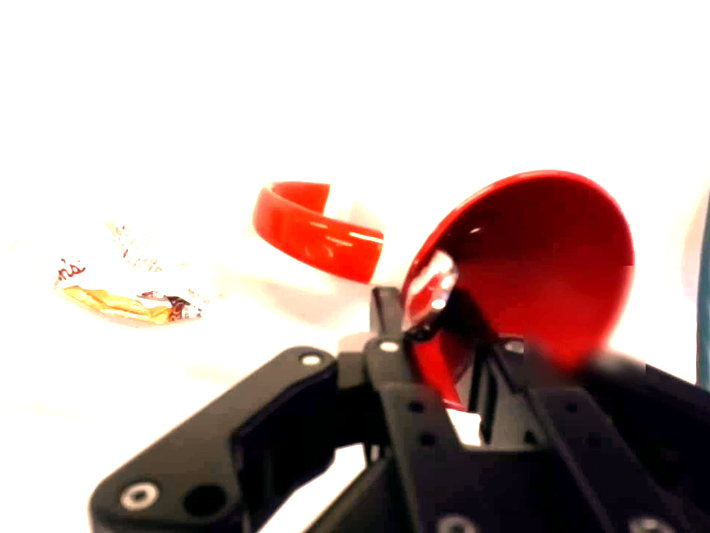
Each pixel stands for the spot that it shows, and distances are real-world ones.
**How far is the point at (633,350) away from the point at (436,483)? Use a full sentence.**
As the crow flies, the point at (633,350) to the point at (436,483) is 34.6 centimetres.

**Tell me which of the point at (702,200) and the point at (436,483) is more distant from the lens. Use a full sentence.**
Between the point at (702,200) and the point at (436,483), the more distant from the lens is the point at (702,200).

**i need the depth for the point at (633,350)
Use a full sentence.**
From the viewpoint of this photo, the point at (633,350) is 37.5 centimetres away.

